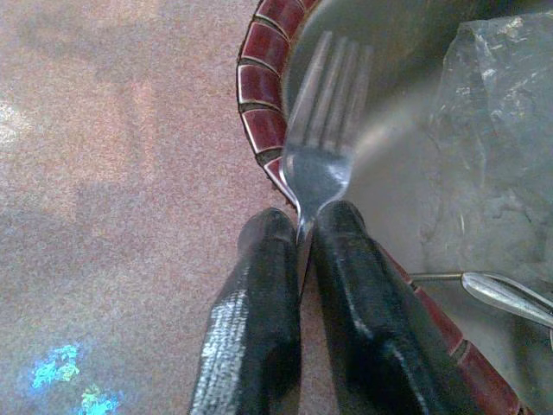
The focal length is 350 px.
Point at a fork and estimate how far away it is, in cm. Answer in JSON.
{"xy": [323, 121], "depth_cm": 12.1}
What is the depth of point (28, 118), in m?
0.128
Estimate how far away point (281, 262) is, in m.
0.073
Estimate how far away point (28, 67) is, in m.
0.137
